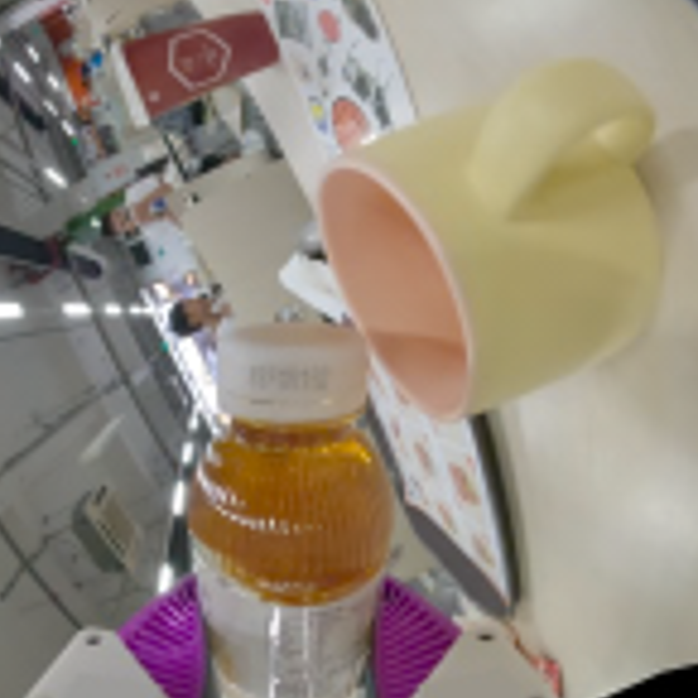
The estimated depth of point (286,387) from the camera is 3 inches.
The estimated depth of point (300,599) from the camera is 3 inches.
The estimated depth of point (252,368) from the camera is 3 inches.
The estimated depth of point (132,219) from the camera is 90 inches.
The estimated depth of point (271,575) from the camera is 3 inches.
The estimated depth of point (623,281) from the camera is 4 inches.
